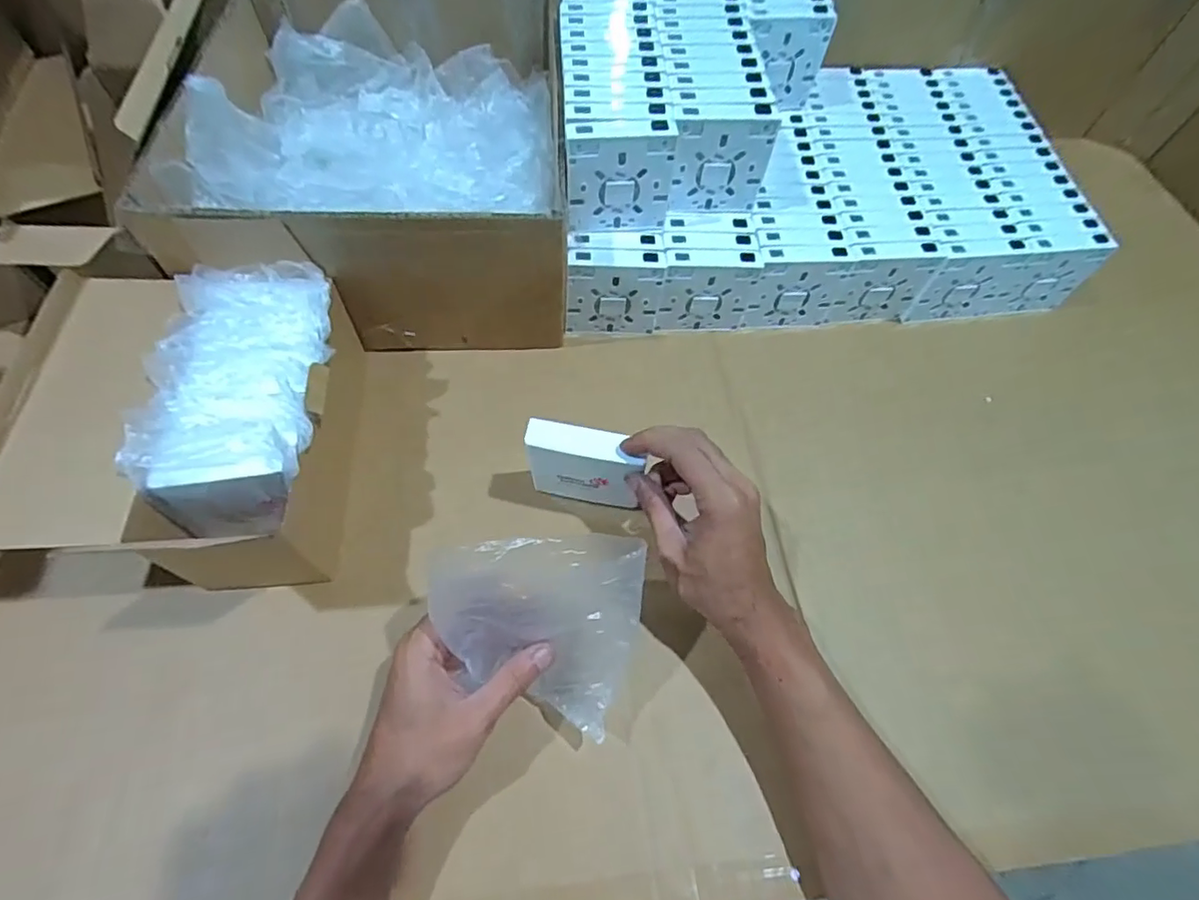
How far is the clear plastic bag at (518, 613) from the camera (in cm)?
34.3
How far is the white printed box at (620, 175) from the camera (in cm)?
47.0
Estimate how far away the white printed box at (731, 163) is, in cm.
48.9
